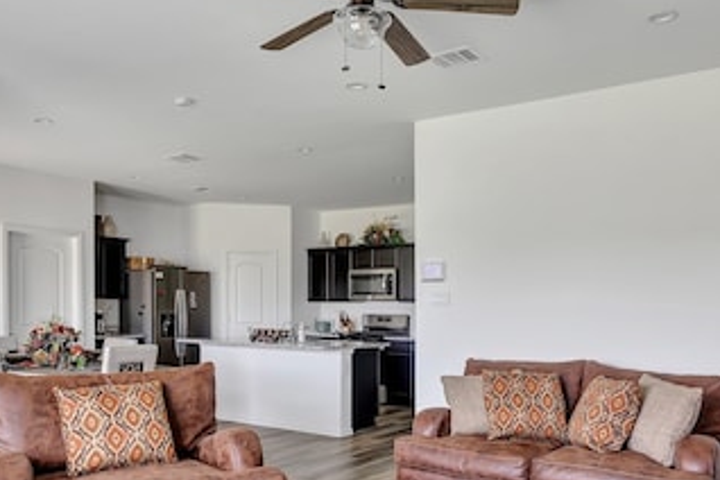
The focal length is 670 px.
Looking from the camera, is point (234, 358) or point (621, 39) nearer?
point (621, 39)

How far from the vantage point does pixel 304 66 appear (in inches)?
161

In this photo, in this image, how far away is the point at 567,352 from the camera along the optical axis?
4504 mm

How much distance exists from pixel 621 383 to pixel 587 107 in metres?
1.93

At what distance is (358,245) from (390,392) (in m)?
2.22

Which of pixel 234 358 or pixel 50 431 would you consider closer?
pixel 50 431

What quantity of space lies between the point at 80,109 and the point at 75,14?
68.0 inches

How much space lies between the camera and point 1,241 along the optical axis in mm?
6818

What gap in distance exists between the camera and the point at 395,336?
29.6ft

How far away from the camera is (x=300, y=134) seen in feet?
18.7

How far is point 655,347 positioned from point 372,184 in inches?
172

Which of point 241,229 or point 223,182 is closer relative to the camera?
point 223,182

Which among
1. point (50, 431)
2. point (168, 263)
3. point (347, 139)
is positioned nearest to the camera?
point (50, 431)

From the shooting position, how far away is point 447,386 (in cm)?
407

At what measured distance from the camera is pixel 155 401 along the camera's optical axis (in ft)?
10.7

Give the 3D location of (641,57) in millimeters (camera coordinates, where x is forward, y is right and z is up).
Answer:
(3904, 1638, 1048)

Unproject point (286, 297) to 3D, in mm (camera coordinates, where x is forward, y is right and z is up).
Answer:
(9526, -1046, -845)

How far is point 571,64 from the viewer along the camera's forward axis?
159 inches

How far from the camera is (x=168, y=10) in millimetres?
3323

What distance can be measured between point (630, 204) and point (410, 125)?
189cm

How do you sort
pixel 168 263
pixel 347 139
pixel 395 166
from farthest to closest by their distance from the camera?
pixel 168 263, pixel 395 166, pixel 347 139

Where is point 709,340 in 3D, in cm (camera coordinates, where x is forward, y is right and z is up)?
(401, 214, -62)

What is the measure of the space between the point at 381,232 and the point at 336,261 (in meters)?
0.88
